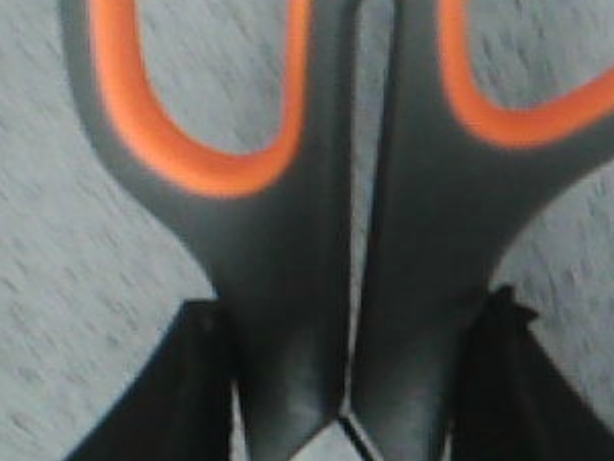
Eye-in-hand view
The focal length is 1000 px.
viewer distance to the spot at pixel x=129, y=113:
10.6cm
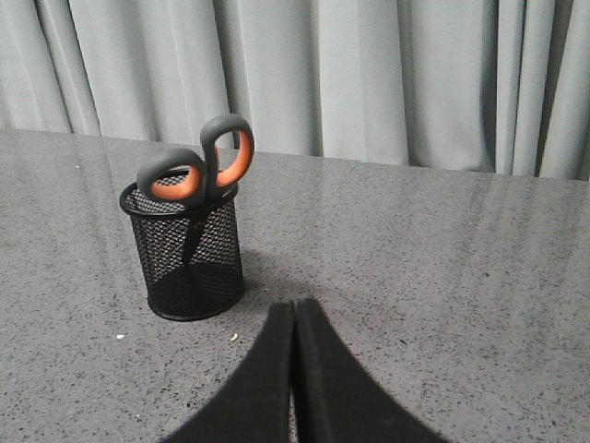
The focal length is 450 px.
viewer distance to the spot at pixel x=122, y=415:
28.1cm
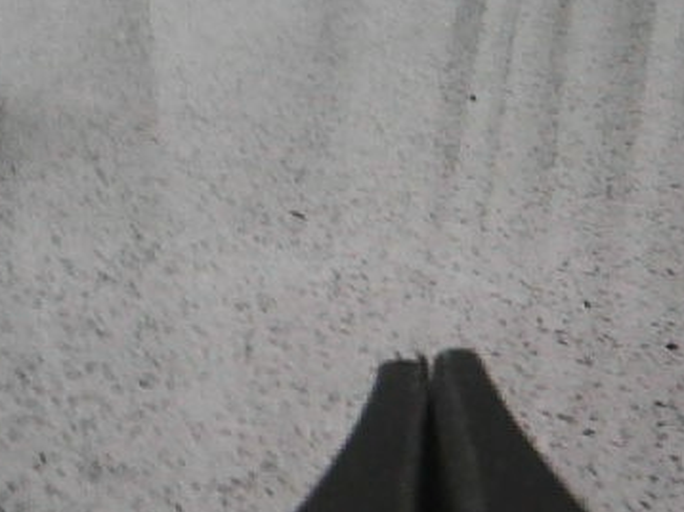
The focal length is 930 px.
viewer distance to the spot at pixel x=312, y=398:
24.0cm
